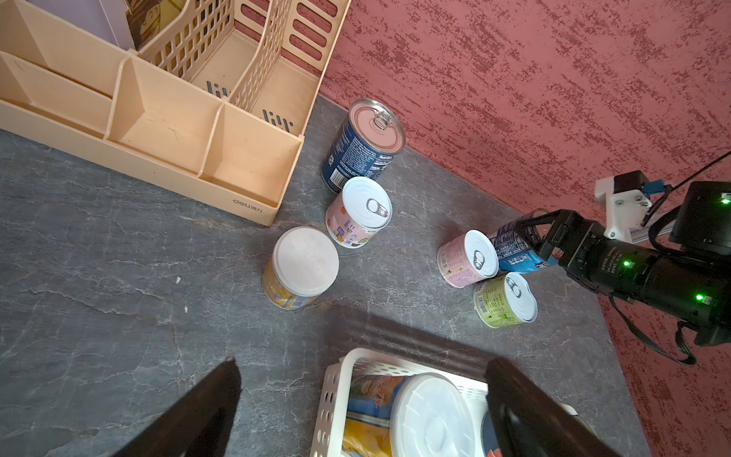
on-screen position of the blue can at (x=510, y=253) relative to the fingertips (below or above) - Above.
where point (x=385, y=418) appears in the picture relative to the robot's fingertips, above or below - Below.
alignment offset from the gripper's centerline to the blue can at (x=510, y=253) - 23.8 cm to the right, then 13.3 cm down.
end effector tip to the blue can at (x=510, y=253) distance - 39.5 cm.
